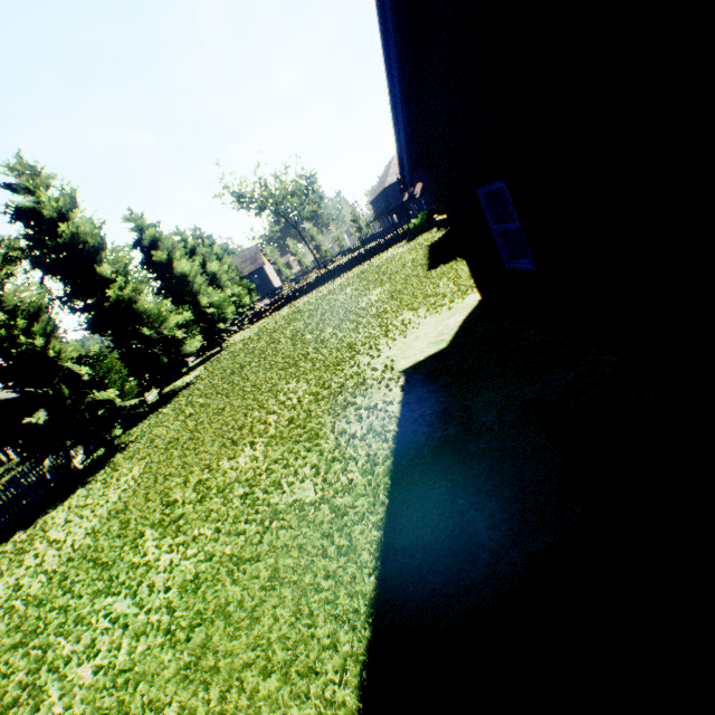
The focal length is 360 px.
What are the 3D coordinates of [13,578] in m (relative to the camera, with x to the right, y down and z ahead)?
(-7.68, 4.94, 8.00)

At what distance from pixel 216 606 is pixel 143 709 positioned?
0.93 m

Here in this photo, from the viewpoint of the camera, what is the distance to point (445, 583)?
3020 millimetres

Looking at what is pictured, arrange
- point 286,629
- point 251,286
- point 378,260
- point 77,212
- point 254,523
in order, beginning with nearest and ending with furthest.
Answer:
point 286,629
point 254,523
point 77,212
point 378,260
point 251,286

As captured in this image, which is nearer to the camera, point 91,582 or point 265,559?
point 265,559

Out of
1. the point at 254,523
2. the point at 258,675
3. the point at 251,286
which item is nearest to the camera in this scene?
the point at 258,675

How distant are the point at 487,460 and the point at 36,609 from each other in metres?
7.95

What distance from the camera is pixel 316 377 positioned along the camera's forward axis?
379 inches

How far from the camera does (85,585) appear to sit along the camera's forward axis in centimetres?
594

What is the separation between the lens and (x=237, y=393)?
41.7 feet

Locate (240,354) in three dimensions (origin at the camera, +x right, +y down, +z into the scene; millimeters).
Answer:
(-6919, -166, 21188)

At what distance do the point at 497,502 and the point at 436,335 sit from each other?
521cm

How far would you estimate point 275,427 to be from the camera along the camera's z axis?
8.07 m

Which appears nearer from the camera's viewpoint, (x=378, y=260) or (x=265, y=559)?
(x=265, y=559)

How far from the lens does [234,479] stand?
6.77m

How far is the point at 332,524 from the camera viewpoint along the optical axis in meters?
4.32

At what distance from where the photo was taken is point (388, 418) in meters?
5.95

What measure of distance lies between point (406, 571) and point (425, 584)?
22 cm

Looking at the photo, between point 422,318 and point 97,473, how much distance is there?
1254 cm

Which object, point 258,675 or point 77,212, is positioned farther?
point 77,212

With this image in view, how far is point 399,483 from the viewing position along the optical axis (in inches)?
176

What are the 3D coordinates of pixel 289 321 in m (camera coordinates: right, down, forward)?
(-4.52, -2.43, 23.91)

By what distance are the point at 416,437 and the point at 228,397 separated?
9454 millimetres
